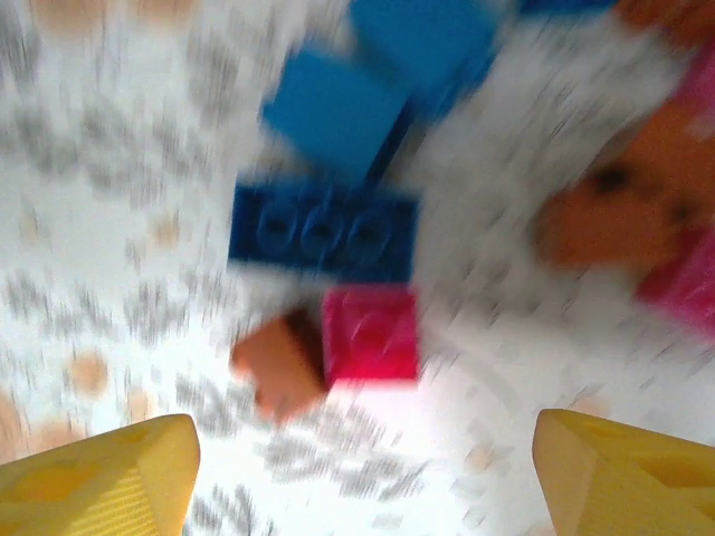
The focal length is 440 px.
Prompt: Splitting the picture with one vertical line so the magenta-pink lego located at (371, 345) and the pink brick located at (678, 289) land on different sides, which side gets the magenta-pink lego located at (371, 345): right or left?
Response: left

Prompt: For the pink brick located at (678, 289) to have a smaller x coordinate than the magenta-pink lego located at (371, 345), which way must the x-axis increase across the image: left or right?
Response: left

